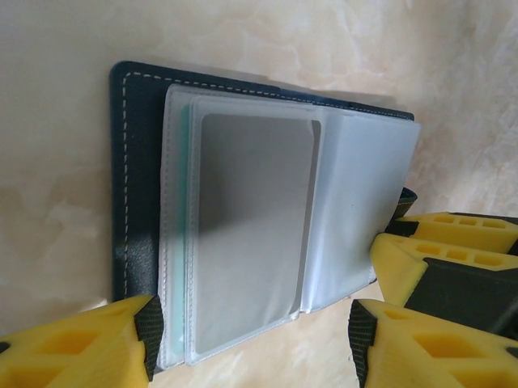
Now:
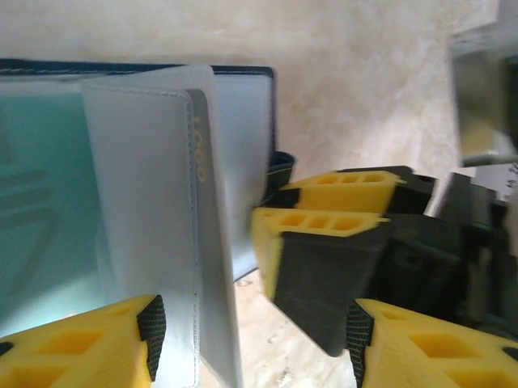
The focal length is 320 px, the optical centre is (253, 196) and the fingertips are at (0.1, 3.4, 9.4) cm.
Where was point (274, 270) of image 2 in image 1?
[410, 288]
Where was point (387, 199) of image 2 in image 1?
[509, 244]
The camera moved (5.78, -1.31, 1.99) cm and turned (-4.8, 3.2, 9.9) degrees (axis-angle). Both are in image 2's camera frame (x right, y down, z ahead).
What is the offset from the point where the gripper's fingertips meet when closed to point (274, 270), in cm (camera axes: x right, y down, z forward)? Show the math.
Match in image 1: (410, 288)
Lens distortion: small
Corrected for the turn = (410, 288) rotated by (4.8, -3.2, -9.9) degrees = (397, 232)
Parallax in x = 397 - 274 = 123 px
Pixels from centre = 397 - 253 = 144 px
Depth = (focal length · move right - pixels from centre · move ahead) / parallax = (320 · 5.78 - 144 · 1.99) / 123 = (1849.6 - 286.56) / 123 = 1563.04 / 123 = 12.7 cm
Right of the camera = (x - centre x) · depth / focal length = (274 - 253) · 12.7 / 320 = 0.8 cm
Down from the camera = (y - centre y) · depth / focal length = (270 - 196) · 12.7 / 320 = 2.9 cm
From the fingertips = (right, down, depth) - fingertips = (0.8, 2.9, 12.7) - (0.1, 3.4, 9.4) = (0.7, -0.5, 3.3) cm
Between the fingers? no
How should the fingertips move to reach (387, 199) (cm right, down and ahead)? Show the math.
Match in image 1: (509, 244)
Lens distortion: small
Corrected for the turn = (509, 244) rotated by (4.8, -3.2, -9.9) degrees = (482, 174)
Parallax in x = 482 - 387 = 95 px
Pixels from centre = 482 - 253 = 229 px
Depth = (focal length · move right - pixels from centre · move ahead) / parallax = (320 · 5.78 - 229 · 1.99) / 95 = (1849.6 - 455.71) / 95 = 1393.89 / 95 = 14.7 cm
Right of the camera = (x - centre x) · depth / focal length = (387 - 253) · 14.7 / 320 = 6.2 cm
Down from the camera = (y - centre y) · depth / focal length = (199 - 196) · 14.7 / 320 = 0.1 cm
From the fingertips = (right, down, depth) - fingertips = (6.2, 0.1, 14.7) - (0.1, 3.4, 9.4) = (6.1, -3.3, 5.3) cm
Between the fingers? no
